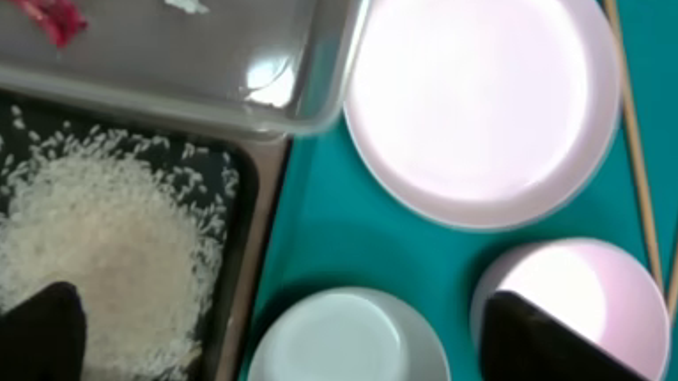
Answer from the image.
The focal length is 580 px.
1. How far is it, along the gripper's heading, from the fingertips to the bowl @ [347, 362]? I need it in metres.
Approximately 0.191 metres.
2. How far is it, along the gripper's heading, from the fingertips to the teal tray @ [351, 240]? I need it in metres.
Approximately 0.231 metres.
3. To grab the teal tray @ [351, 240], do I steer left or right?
Right!
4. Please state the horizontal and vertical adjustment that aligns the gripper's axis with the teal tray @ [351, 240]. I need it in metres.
The gripper should go 0.044 metres to the right and 0.171 metres down.
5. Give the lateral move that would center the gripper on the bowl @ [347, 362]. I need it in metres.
Probably 0.041 metres to the right.
